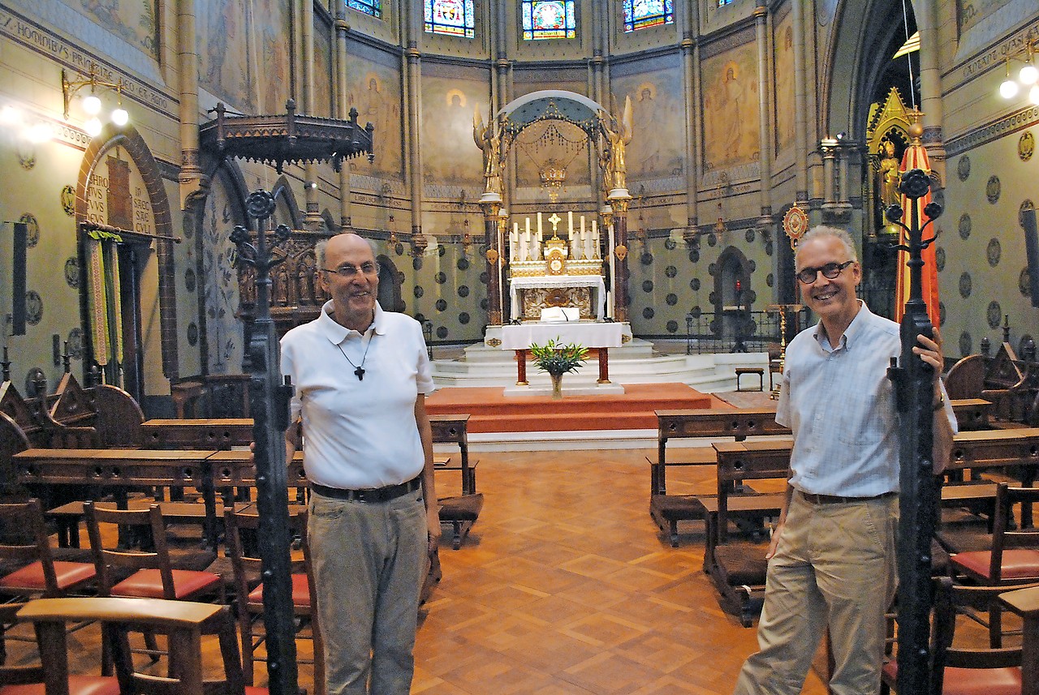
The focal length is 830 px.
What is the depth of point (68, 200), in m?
8.219
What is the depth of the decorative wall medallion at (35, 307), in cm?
757.0
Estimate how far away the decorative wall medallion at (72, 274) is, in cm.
826.6
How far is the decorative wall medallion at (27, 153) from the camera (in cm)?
749.6
